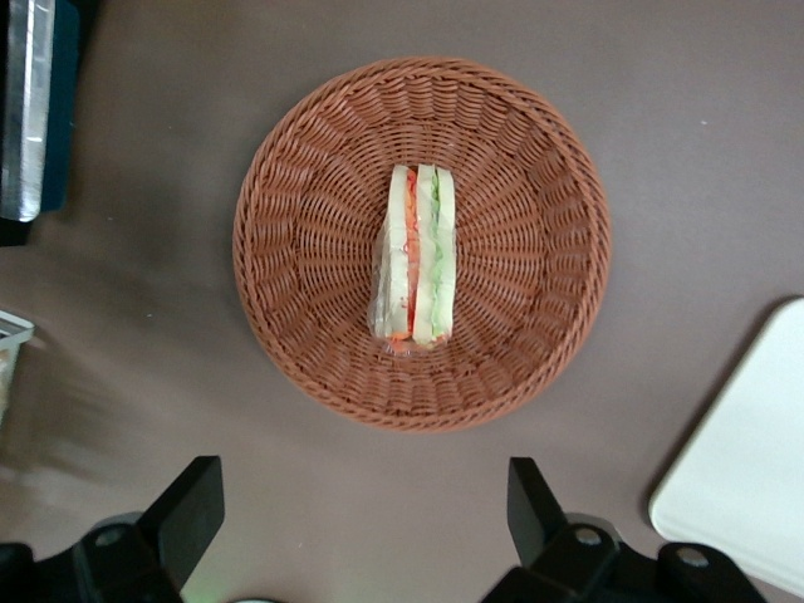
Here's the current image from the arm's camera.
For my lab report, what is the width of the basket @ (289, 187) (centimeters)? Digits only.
29.2
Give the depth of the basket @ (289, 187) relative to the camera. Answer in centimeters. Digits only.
39.9
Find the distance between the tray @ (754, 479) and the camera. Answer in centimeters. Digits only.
46.8
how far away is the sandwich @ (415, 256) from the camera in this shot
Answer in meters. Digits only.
0.344
